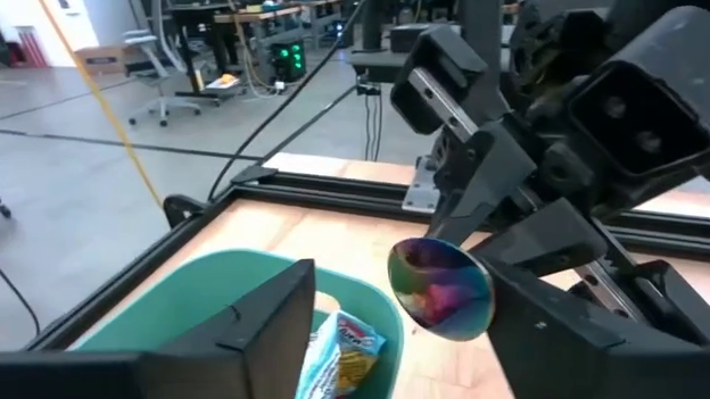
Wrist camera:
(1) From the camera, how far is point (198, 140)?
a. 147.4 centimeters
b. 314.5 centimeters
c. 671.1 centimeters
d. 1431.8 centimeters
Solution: b. 314.5 centimeters
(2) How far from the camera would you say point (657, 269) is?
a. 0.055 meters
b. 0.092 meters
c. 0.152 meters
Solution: c. 0.152 meters
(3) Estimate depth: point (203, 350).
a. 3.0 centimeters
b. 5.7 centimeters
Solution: b. 5.7 centimeters
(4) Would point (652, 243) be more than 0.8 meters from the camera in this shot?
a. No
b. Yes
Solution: a. No
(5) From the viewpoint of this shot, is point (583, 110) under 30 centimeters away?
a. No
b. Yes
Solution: b. Yes
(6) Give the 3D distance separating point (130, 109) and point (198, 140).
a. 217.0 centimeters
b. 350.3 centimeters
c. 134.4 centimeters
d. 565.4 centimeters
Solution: c. 134.4 centimeters
